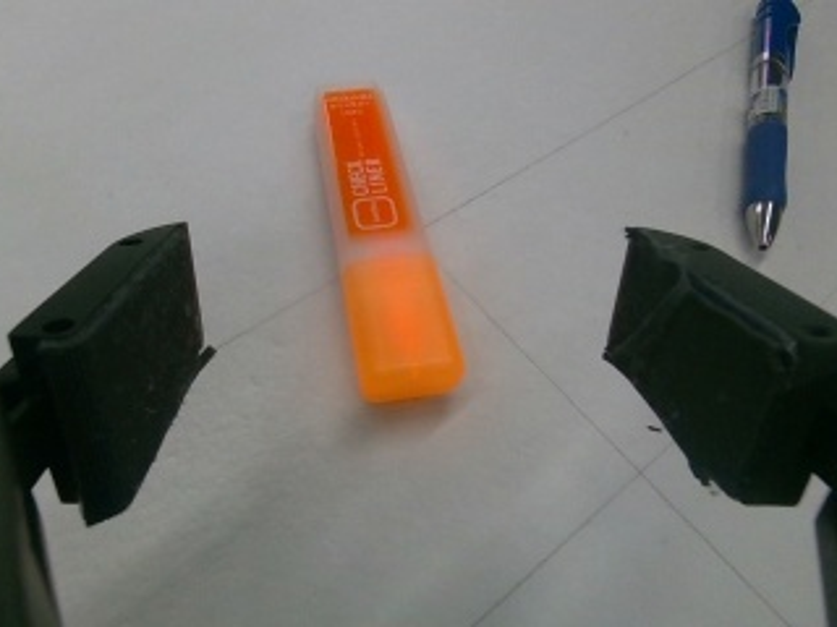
Exceeds 1 centimeter in width: the orange highlighter seen at (385, 244)? Yes or no?
=> yes
Let me know the depth of the orange highlighter seen at (385, 244).
=> 15.4 centimeters
How much distance lies between the orange highlighter seen at (385, 244) and the blue pen seen at (767, 121), point to point?
=> 14.9 centimeters
Quick one: depth of the blue pen seen at (767, 121)?
=> 19.6 centimeters
